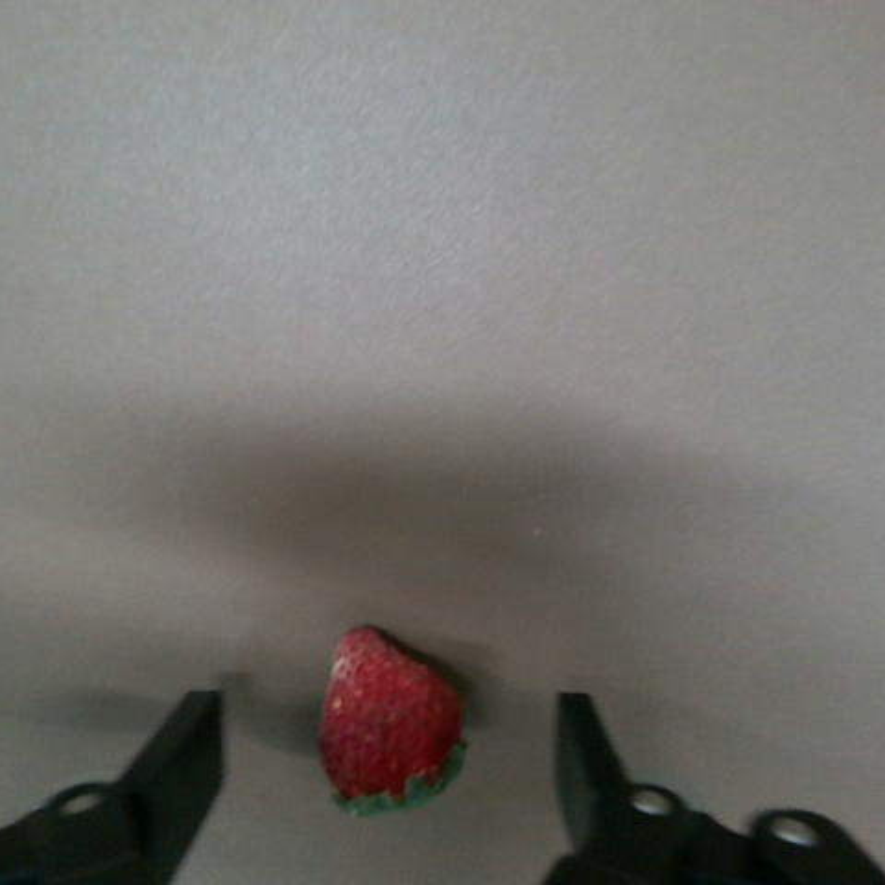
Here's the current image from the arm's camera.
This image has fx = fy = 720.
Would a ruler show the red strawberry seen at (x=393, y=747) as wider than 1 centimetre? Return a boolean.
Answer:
true
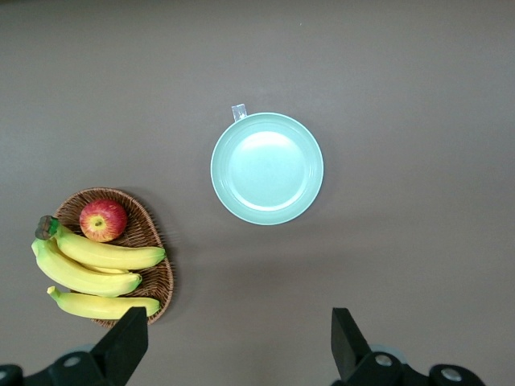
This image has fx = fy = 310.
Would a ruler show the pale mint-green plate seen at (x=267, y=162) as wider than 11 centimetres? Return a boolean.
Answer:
true
